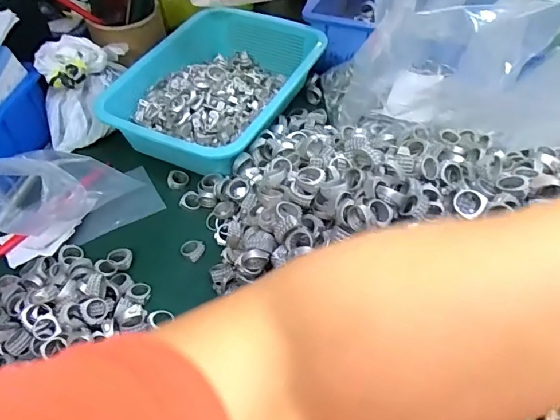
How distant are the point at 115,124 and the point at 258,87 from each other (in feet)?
0.566

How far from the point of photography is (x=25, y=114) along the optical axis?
1.667 ft

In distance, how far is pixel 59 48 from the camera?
1.687 ft

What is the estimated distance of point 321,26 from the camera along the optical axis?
0.595m

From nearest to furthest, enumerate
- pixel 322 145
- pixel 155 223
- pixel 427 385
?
pixel 427 385 < pixel 322 145 < pixel 155 223

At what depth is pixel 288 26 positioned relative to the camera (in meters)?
0.585

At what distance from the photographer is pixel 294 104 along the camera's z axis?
0.605 metres

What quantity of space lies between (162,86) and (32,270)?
257 millimetres

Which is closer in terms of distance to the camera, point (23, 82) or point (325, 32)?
point (23, 82)

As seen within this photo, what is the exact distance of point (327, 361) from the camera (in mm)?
148

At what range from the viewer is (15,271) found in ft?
1.447

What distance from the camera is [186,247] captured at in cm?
44.8

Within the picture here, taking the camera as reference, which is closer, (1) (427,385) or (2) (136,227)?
(1) (427,385)

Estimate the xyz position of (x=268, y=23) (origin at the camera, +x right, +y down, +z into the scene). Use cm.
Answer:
(-1.6, -24.2, 59.2)

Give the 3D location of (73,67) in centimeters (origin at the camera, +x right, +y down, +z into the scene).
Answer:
(-23.5, -16.0, 50.0)

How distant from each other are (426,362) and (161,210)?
385mm

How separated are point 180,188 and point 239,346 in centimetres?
37.8

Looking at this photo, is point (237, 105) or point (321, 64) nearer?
point (237, 105)

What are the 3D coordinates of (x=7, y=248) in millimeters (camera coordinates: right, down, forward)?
(-288, 41, 452)

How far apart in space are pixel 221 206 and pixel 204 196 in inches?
1.31

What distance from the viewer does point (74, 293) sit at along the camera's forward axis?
1.281ft

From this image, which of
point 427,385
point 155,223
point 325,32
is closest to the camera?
point 427,385

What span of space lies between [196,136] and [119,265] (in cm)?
15.3
